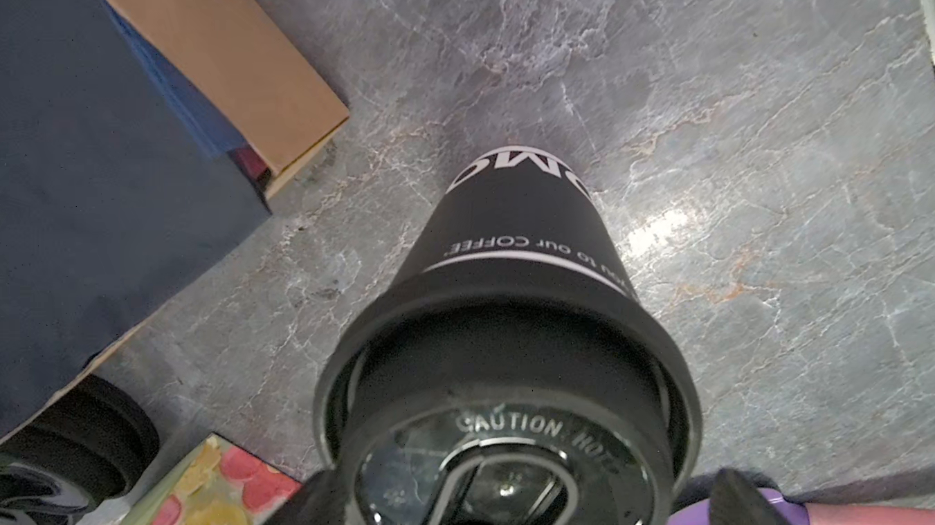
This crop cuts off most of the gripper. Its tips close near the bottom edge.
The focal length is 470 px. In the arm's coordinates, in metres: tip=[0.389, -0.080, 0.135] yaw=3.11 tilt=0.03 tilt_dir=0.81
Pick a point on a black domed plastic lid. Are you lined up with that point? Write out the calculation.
Black domed plastic lid: pixel (506, 452)
Where the gripper would land: (521, 487)
Gap right in the image ≈ -0.003 m
Gap up in the image ≈ 0.014 m
Image right, in the arm's axes = (cos(yaw), sin(yaw)) = (cos(3.11), sin(3.11)) = (-1.000, 0.032)
Image up, in the arm's axes = (-sin(yaw), cos(yaw)) = (-0.032, -1.000)
Move = gap right · image right + gap up · image up = -0.003 · (-1.000, 0.032) + 0.014 · (-0.032, -1.000) = (0.003, -0.014) m
Goal = tip + move = (0.389, -0.080) + (0.003, -0.014) = (0.392, -0.094) m
Distance to move = √(0.003² + (-0.014)²) = 0.014 m
Lined up (within 0.02 m)? 0.014 < 0.02, so yes
